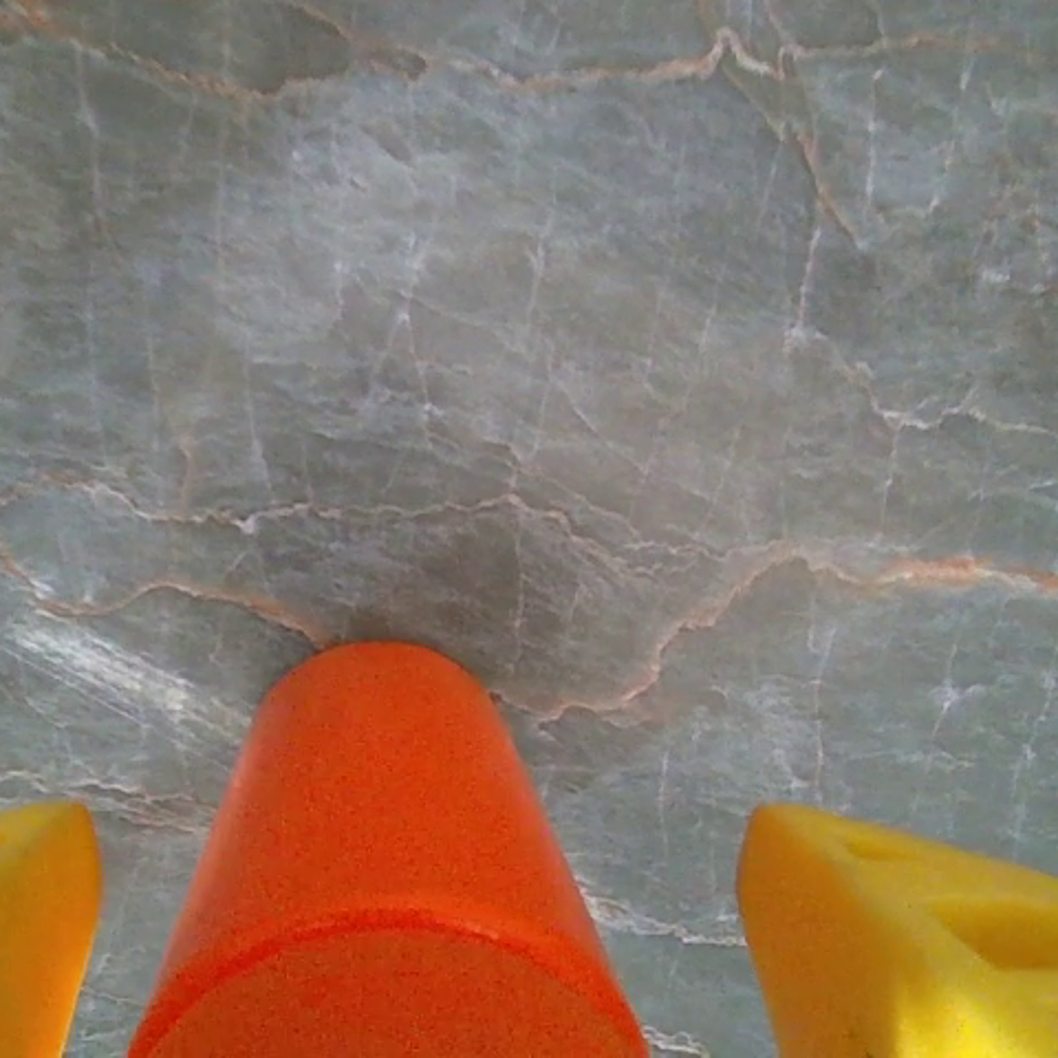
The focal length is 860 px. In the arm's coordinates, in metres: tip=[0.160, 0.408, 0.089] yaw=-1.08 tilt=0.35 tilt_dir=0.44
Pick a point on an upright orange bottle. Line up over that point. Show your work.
Upright orange bottle: at (375, 860)
Where the gripper would land: (422, 845)
Error right in the picture ≈ -0.004 m
Error up in the picture ≈ 0.005 m
Picture right, in the arm's axes = (cos(yaw), sin(yaw)) = (cos(-1.08), sin(-1.08)) = (0.471, -0.882)
Picture up, in the arm's axes = (-sin(yaw), cos(yaw)) = (0.882, 0.471)
Move = error right × picture right + error up × picture up = -0.004 × (0.471, -0.882) + 0.005 × (0.882, 0.471) = (0.003, 0.006) m
New position = tip + move = (0.160, 0.408) + (0.003, 0.006) = (0.163, 0.414) m
Distance to move = √(0.003² + 0.006²) = 0.007 m
Lined up before the move (within 0.02 m)? 0.007 < 0.02, so yes
